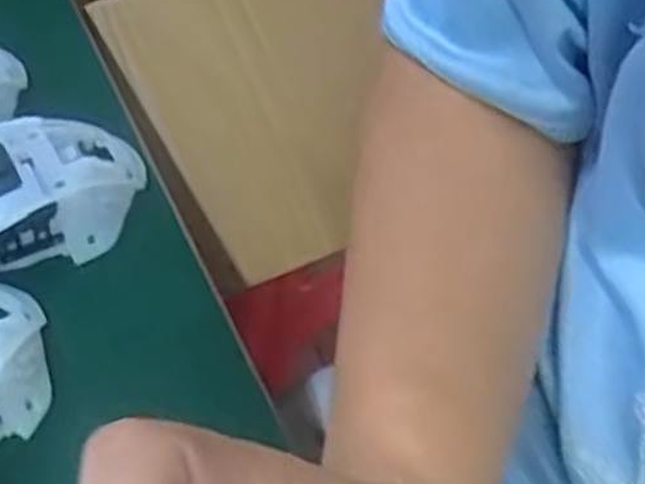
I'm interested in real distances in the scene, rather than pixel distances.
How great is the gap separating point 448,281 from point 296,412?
0.193 metres

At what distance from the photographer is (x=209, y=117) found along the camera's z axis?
59.5cm

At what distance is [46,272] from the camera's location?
391 mm

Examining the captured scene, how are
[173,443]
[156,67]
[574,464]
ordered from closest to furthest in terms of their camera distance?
[173,443] → [574,464] → [156,67]

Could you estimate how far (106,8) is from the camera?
51.8 cm

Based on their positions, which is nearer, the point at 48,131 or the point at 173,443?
the point at 173,443

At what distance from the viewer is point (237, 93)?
0.593m

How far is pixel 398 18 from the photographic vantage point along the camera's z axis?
37.8cm

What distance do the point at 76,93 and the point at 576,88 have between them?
321 millimetres

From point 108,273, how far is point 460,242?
5.93 inches

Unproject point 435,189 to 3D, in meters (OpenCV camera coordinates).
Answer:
(0.040, -0.019, 0.357)

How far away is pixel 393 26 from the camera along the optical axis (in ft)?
1.238

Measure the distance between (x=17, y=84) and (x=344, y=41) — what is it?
0.238 metres

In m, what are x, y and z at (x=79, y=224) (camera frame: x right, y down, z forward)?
(-0.099, -0.007, 0.392)

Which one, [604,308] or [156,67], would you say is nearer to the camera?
[604,308]

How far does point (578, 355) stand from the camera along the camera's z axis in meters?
0.371

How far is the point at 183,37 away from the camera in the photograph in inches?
21.79

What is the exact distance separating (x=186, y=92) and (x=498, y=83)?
0.870 ft

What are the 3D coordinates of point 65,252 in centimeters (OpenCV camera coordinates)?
(-10.6, 0.5, 39.6)

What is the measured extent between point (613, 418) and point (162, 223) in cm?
19.8

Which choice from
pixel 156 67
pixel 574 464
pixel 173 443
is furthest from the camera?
pixel 156 67

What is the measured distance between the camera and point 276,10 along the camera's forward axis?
57.3 cm
